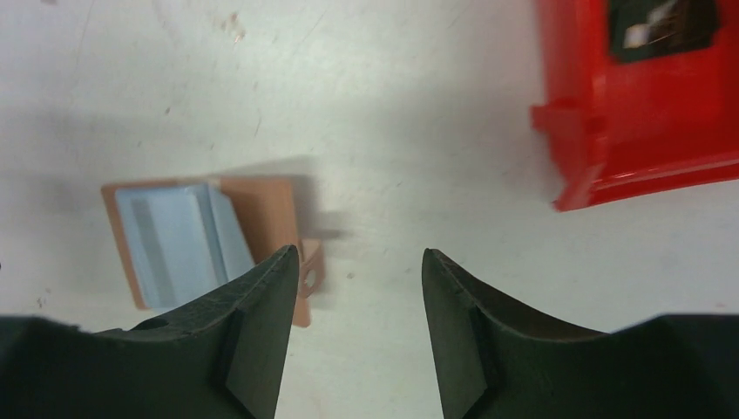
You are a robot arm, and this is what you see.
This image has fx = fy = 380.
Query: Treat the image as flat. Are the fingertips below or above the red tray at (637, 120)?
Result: below
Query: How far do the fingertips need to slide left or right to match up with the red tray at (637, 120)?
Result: 170mm to the right
